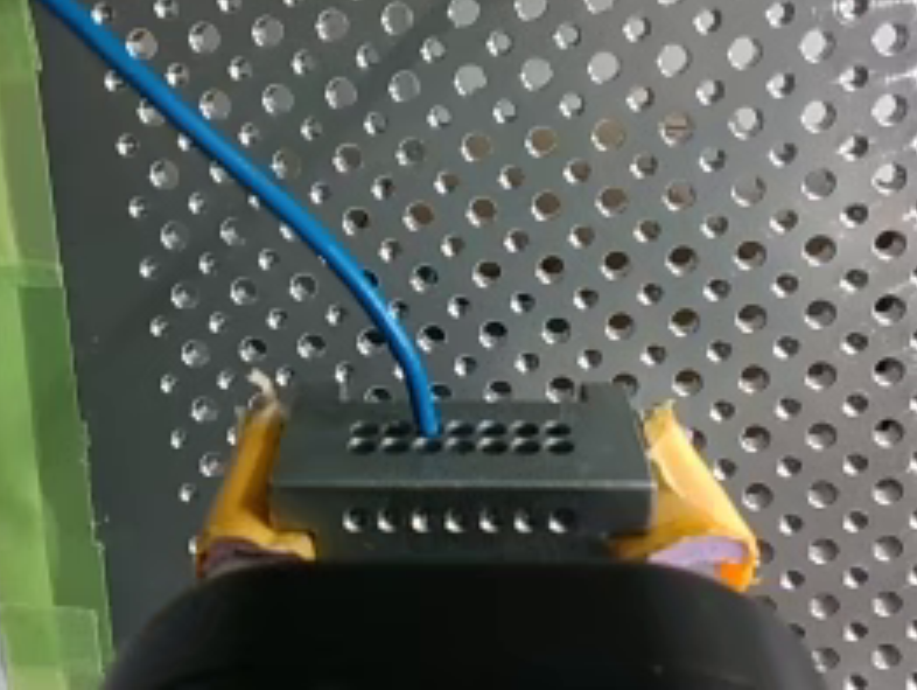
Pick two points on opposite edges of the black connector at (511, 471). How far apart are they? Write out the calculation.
Actual size ≈ 4.0 cm
Endpoints: (274, 471), (649, 471)
Size in pixels = 649 − 274 = 375 px
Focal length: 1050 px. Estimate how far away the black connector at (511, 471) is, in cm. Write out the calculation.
Distance = focal length × actual size / size in pixels = 1050 × 4.0 / 375 = 11.2 cm
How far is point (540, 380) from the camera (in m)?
0.340
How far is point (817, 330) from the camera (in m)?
0.326
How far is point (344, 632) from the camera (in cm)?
7.7
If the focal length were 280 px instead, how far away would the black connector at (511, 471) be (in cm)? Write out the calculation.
Distance = focal length × actual size / size in pixels = 280 × 4.0 / 375 = 3.0 cm
